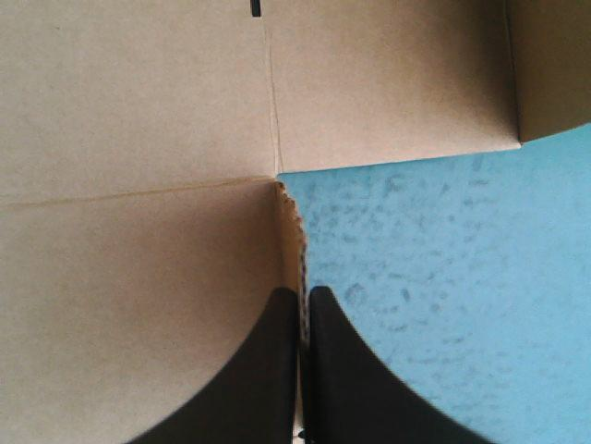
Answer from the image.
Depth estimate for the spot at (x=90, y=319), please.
6.3 inches
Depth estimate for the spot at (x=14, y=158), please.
6.0 inches
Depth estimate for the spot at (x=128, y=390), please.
6.4 inches
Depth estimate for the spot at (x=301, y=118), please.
7.2 inches
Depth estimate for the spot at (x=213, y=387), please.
2.9 inches
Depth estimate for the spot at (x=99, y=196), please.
6.3 inches
